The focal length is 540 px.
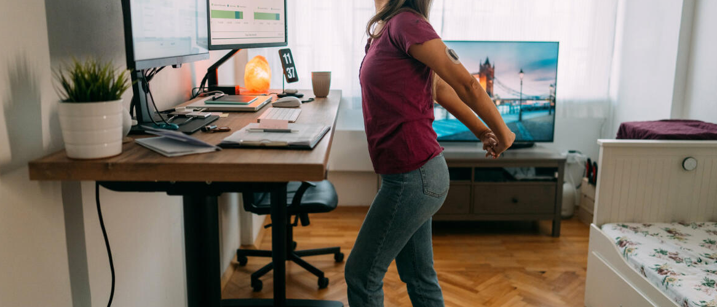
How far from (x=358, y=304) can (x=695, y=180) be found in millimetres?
1695

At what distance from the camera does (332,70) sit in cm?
351

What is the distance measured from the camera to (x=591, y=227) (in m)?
2.31

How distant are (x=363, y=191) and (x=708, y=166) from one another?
2.08 metres

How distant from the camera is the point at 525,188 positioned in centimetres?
323

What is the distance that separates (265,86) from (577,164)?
230 centimetres

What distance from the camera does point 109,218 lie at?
1.36 m

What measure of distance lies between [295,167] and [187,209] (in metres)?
0.40

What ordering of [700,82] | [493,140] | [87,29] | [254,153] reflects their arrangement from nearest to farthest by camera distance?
[254,153], [87,29], [493,140], [700,82]

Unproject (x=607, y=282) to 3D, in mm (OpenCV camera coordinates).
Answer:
(1000, 519, 2144)

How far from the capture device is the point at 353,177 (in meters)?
3.72

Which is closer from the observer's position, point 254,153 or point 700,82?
point 254,153

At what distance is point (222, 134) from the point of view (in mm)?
1235

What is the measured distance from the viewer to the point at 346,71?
3.50 m

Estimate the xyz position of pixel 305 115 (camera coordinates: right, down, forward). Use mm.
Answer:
(-161, -117, 1629)

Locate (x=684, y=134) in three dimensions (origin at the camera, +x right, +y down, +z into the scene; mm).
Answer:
(1397, -80, 2293)

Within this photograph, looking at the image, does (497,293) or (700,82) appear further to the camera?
(700,82)

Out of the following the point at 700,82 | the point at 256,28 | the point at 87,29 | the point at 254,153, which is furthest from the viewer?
the point at 700,82

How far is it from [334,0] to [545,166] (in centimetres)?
166

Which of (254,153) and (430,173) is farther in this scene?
(430,173)

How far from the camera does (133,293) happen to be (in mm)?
1533

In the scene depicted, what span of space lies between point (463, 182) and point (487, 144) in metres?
1.69

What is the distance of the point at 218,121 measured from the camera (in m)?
1.43
